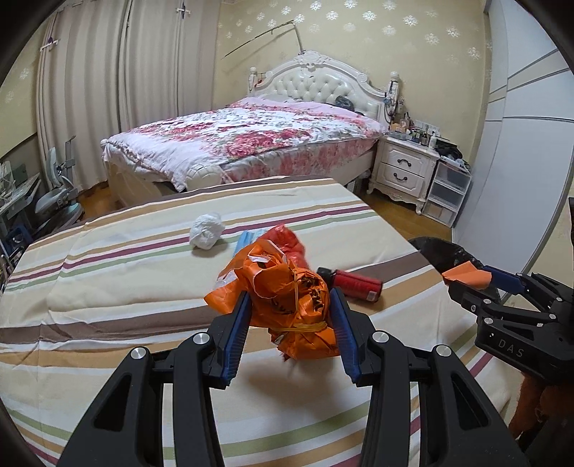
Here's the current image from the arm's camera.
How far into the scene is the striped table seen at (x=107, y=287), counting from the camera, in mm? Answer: about 198 millimetres
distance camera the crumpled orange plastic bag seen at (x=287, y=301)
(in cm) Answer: about 11.0 centimetres
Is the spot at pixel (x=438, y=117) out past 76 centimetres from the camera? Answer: yes
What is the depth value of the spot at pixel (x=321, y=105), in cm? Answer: about 173.2 centimetres
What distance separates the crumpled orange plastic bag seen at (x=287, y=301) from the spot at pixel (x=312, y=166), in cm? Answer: about 92.4 centimetres
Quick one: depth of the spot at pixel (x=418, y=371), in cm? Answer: about 5.9 centimetres
